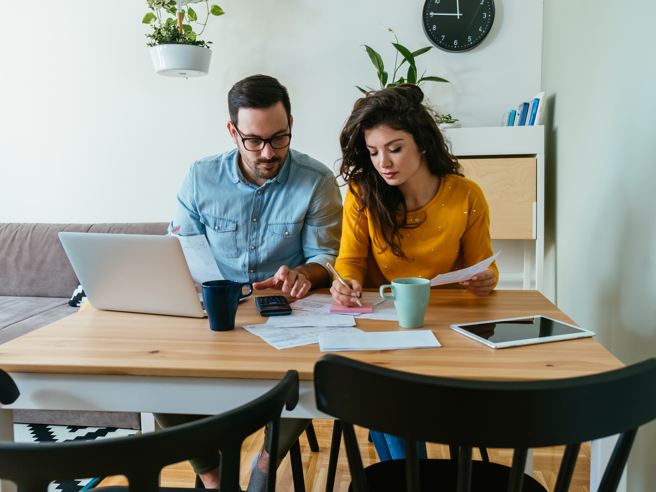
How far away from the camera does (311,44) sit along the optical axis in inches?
114

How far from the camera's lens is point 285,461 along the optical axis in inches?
71.1

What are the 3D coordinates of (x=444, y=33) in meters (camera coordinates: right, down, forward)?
(0.64, -1.16, 2.77)

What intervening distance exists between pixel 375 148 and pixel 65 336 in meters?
0.92

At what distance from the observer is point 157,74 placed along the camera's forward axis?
2998mm

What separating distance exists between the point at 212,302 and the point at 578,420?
69cm

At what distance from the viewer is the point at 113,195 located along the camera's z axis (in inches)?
122

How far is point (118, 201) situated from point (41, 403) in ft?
7.98

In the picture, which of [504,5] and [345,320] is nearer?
[345,320]

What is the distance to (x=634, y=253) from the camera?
147 cm

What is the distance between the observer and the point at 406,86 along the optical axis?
1516 mm

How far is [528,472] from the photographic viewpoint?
1395mm

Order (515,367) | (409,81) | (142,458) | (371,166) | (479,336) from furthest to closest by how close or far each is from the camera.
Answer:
1. (409,81)
2. (371,166)
3. (479,336)
4. (515,367)
5. (142,458)

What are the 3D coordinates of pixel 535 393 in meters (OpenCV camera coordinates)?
(0.20, 0.14, 0.50)

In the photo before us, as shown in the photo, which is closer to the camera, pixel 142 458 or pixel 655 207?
pixel 142 458

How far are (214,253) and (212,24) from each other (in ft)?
5.82

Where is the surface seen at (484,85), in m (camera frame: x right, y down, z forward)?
(0.86, -0.88, 2.80)

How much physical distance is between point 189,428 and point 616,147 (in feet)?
5.28

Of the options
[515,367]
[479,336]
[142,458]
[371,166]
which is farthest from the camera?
[371,166]

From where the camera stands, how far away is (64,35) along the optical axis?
9.81 ft

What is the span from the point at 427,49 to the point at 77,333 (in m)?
2.11

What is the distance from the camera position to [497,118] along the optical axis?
2810 mm
